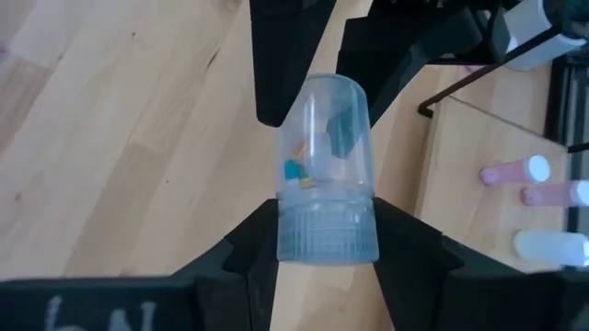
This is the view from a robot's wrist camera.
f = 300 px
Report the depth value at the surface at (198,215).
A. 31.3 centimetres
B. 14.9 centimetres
A.
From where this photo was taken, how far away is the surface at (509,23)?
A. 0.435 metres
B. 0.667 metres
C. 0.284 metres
A.
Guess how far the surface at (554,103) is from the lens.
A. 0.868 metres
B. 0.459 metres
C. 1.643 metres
B.
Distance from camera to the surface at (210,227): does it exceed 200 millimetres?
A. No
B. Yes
B.
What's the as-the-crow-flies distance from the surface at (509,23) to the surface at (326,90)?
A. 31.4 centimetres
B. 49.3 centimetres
B.
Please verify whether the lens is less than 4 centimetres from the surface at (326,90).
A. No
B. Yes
A.
